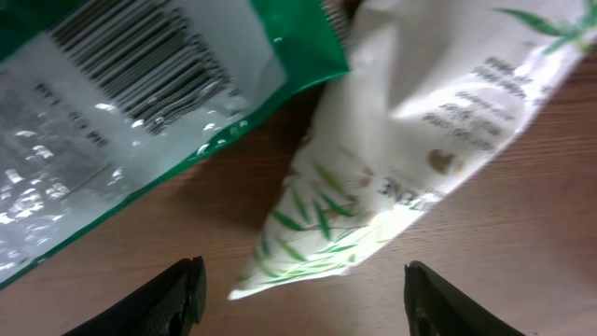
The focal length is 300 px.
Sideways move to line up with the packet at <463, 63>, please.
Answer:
5 centimeters right.
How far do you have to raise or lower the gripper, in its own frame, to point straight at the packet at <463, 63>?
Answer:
6 centimeters up.
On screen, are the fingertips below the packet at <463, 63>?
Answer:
Yes.
